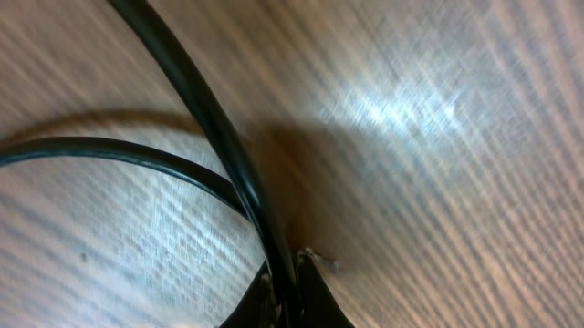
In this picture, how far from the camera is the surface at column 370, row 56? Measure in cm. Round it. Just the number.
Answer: 7
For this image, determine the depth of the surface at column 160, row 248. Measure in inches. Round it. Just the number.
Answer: 4
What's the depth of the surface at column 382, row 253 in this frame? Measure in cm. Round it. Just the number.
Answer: 9
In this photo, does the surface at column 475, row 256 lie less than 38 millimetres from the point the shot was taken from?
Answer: no
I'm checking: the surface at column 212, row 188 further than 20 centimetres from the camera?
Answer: no
